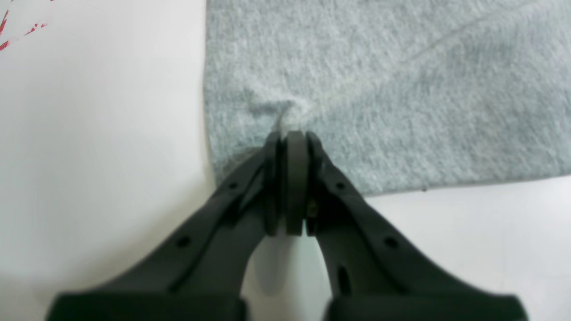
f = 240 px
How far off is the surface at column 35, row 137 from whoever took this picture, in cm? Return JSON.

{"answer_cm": 15.0}

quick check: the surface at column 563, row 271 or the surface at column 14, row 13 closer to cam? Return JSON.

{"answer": "surface at column 563, row 271"}

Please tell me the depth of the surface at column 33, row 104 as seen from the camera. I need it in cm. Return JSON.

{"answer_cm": 15.6}

